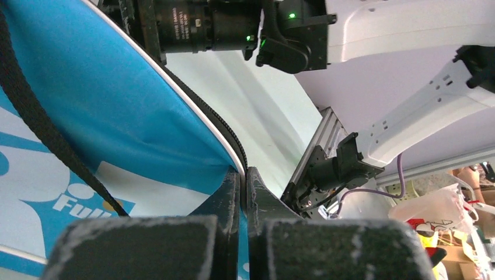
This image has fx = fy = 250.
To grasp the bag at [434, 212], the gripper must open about 0.11 metres.
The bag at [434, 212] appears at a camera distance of 0.70 metres.
